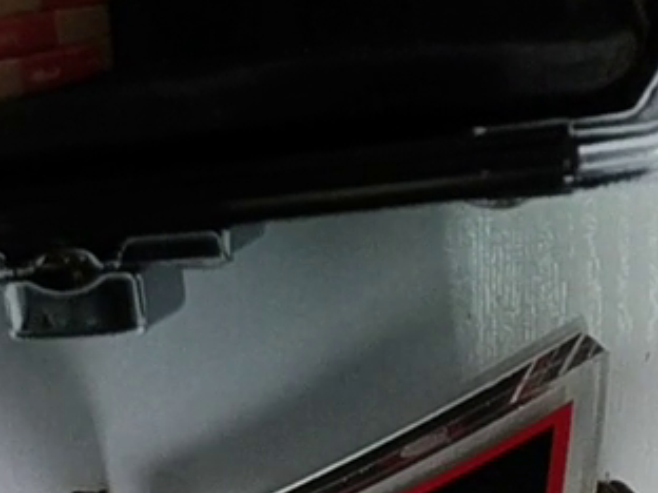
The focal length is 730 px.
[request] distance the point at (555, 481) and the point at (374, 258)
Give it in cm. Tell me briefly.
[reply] About 4 cm.
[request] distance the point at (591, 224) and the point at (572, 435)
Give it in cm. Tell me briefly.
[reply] About 3 cm.
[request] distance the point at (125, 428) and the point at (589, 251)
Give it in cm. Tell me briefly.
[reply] About 7 cm.
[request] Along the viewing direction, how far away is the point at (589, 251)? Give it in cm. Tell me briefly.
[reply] Approximately 9 cm.
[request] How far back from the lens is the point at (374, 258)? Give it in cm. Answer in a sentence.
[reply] It's about 9 cm away.
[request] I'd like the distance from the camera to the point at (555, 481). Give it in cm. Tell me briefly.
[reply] About 9 cm.
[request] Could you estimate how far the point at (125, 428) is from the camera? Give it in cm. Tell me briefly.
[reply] Approximately 10 cm.
